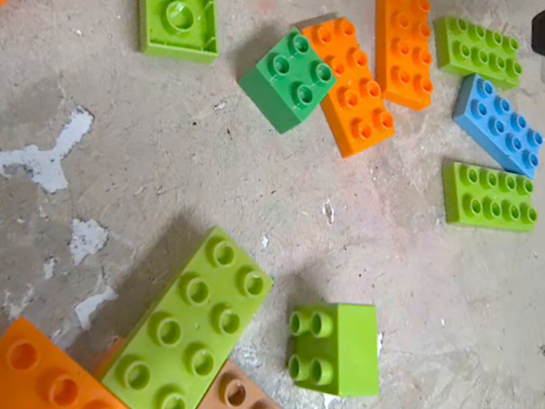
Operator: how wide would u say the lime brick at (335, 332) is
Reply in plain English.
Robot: The true width of the lime brick at (335, 332) is 36 millimetres.
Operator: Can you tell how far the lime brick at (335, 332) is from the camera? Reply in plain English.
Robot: The depth of the lime brick at (335, 332) is 199 millimetres.
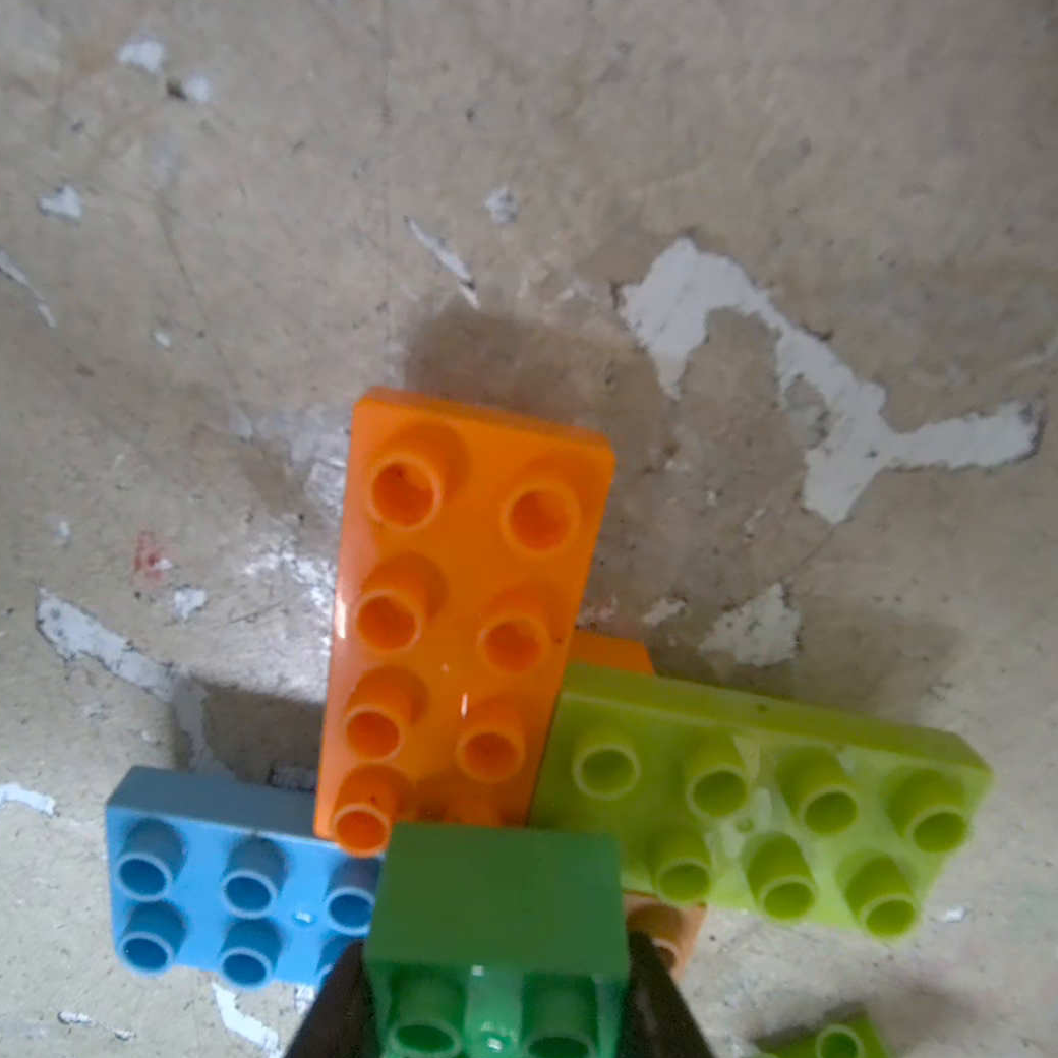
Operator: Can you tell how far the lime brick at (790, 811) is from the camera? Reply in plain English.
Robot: The depth of the lime brick at (790, 811) is 99 millimetres.
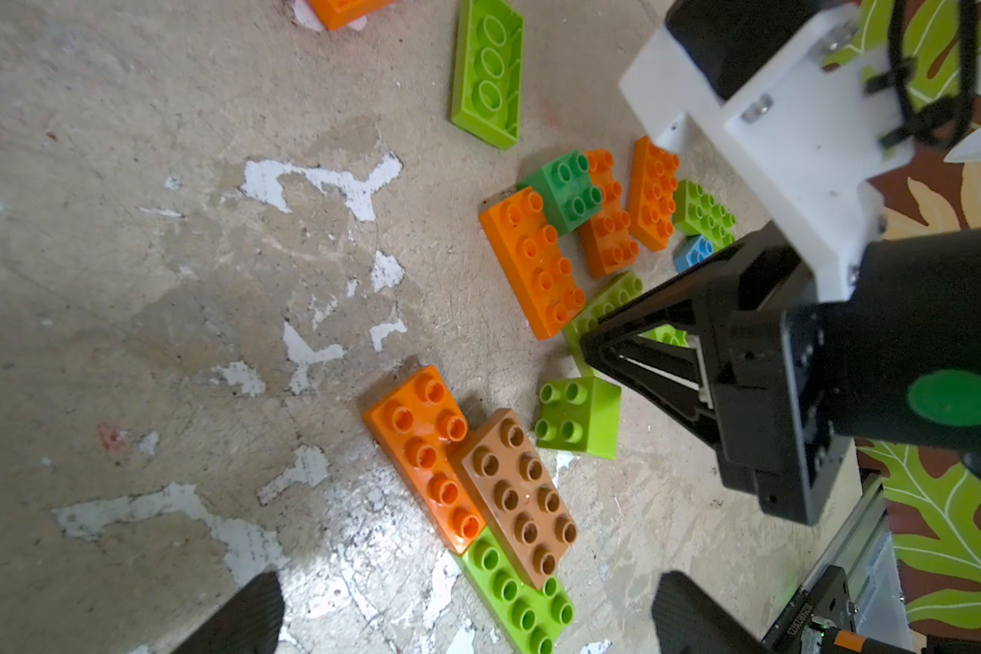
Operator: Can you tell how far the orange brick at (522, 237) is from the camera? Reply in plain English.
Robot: The depth of the orange brick at (522, 237) is 195 millimetres.
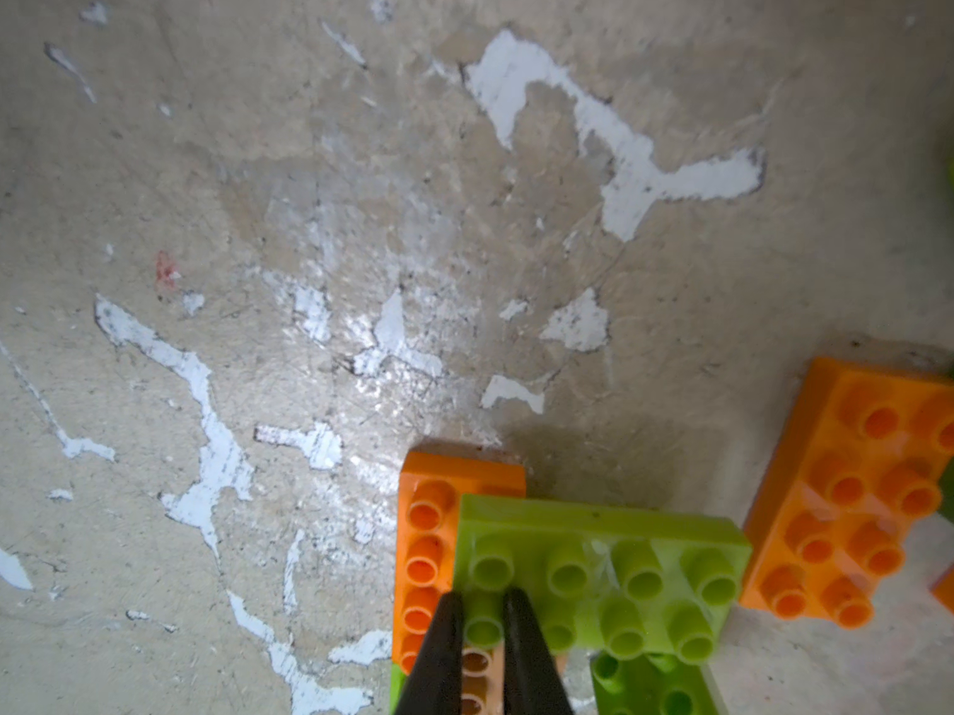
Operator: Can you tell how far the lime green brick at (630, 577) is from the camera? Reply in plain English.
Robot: The depth of the lime green brick at (630, 577) is 89 millimetres.
